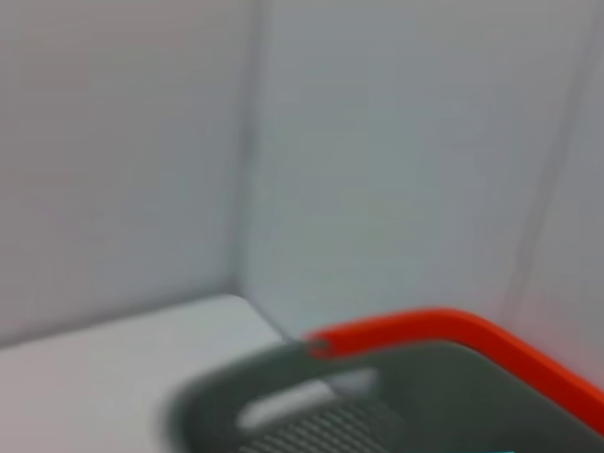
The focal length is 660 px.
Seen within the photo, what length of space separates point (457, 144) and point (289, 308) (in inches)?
12.74

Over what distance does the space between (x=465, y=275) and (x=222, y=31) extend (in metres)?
0.356

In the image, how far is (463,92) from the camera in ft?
1.579

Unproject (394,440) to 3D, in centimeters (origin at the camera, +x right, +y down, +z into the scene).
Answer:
(7.6, 17.5, 53.9)

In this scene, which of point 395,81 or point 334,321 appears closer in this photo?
point 395,81

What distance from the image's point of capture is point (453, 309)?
1.596ft

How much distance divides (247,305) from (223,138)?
20.2 centimetres

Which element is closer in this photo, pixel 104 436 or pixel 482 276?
pixel 482 276

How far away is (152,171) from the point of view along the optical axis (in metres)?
0.716

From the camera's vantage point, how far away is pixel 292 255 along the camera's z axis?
719 mm

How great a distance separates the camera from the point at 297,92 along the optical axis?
2.143ft

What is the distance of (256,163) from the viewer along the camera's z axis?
0.738 metres

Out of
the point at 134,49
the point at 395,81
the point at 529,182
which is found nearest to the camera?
the point at 529,182

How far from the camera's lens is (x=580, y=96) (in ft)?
1.334

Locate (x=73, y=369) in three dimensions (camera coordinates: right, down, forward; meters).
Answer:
(-0.229, 0.144, 0.666)

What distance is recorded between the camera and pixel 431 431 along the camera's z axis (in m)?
0.529

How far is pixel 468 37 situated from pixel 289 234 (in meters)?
0.311

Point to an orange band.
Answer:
[473, 333]
